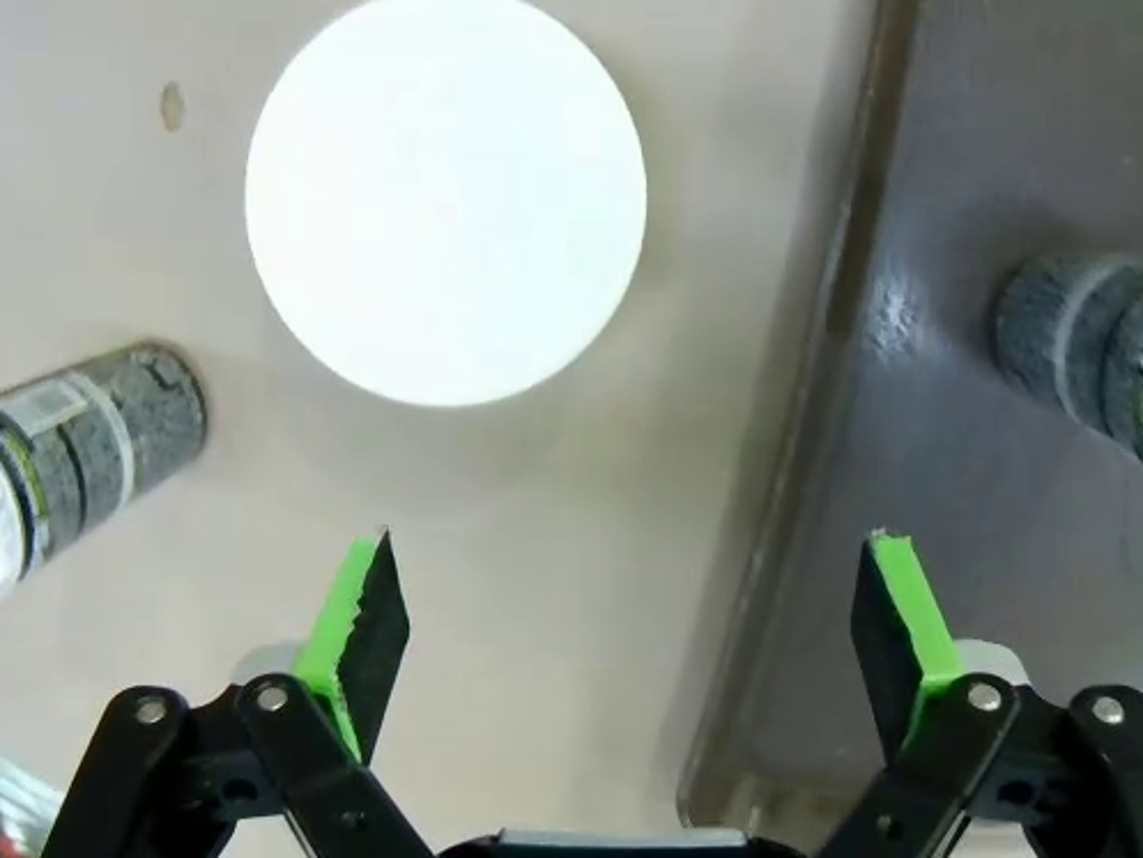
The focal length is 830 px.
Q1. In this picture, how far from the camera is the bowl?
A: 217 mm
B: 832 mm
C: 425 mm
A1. A

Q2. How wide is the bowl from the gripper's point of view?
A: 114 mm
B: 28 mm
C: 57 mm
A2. A

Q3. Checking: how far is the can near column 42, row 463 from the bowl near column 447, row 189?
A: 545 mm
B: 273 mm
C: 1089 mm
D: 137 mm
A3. D

